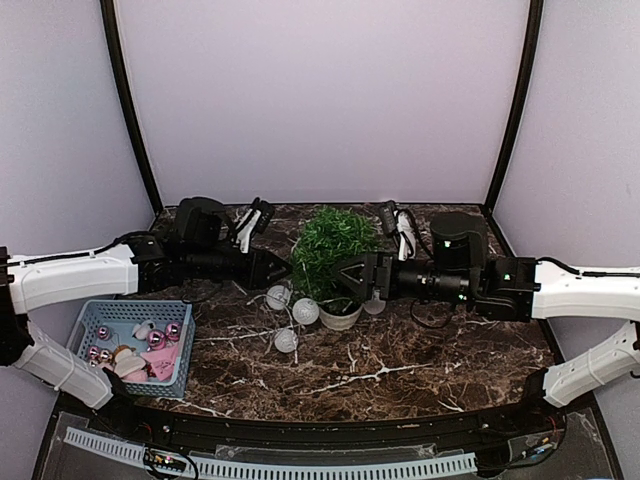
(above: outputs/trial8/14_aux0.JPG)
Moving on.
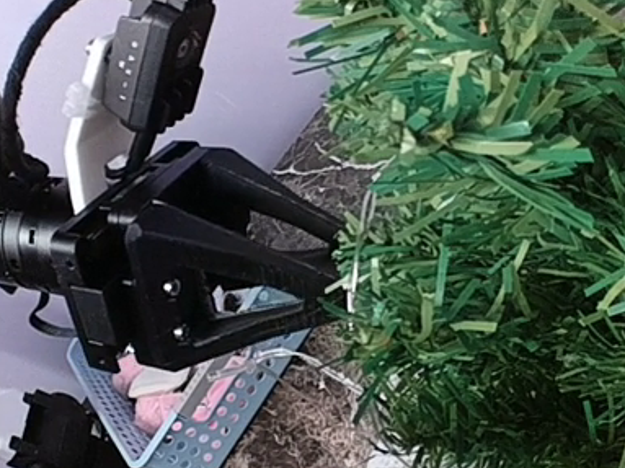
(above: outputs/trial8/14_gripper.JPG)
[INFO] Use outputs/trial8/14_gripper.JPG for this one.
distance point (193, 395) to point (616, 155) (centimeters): 40
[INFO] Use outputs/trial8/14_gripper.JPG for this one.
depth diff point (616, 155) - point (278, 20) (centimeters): -67
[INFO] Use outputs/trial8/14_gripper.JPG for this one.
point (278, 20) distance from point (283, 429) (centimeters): 56
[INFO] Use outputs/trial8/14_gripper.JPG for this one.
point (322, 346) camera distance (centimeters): 49
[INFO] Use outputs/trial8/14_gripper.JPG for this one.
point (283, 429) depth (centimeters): 46
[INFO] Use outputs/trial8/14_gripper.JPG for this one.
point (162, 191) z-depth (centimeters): 21
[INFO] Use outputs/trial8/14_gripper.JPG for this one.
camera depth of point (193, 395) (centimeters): 43
